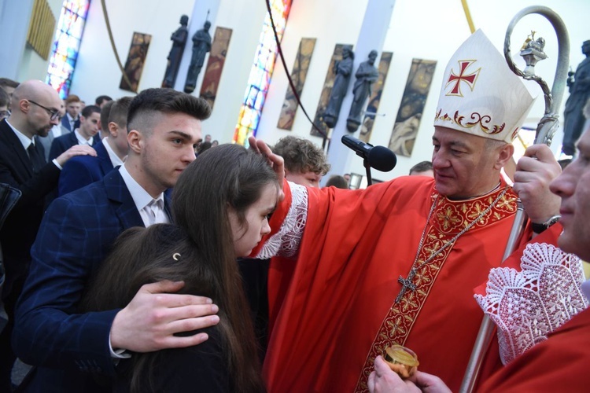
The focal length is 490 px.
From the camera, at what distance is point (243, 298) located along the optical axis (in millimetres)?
1309

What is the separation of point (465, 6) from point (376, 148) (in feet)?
11.7

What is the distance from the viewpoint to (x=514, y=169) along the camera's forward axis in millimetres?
2170

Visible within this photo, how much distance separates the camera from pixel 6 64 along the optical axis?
6414 mm

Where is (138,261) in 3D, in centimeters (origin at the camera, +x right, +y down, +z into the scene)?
(-40, 17, 125)

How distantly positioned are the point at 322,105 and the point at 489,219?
13537mm

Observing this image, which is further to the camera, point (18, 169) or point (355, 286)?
point (18, 169)

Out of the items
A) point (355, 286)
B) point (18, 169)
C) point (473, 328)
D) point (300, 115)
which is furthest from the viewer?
point (300, 115)

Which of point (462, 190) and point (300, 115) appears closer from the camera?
point (462, 190)

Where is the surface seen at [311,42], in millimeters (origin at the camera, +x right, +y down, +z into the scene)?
(523, -4989, 15922)

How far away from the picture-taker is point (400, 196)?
213cm

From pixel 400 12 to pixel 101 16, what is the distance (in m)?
9.18

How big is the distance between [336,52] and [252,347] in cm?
1483

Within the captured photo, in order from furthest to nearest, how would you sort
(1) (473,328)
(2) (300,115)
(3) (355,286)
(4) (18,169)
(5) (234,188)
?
(2) (300,115), (4) (18,169), (3) (355,286), (1) (473,328), (5) (234,188)

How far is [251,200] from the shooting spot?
4.46 ft

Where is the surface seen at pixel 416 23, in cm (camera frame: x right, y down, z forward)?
(342, -488, 1381)

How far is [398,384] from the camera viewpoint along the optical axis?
1.17 meters

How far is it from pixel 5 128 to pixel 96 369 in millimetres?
2411

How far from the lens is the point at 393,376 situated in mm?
1181

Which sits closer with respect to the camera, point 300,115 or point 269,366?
point 269,366

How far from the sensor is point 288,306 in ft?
5.97

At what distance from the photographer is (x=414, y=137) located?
1324 centimetres

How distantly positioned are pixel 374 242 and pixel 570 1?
11.5 metres
